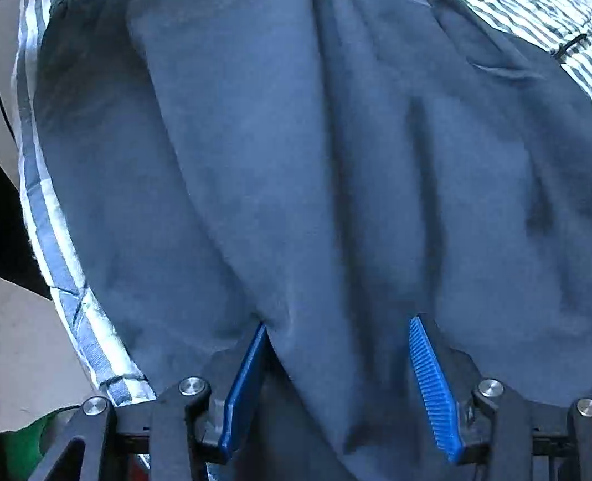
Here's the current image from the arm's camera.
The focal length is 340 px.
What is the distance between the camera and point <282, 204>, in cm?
12.1 centimetres
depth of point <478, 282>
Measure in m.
0.121 metres
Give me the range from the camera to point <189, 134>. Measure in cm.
13.9 centimetres
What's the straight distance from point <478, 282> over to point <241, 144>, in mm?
108 millimetres
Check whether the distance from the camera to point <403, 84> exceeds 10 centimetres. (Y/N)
Y
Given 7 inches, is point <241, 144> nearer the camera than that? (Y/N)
Y
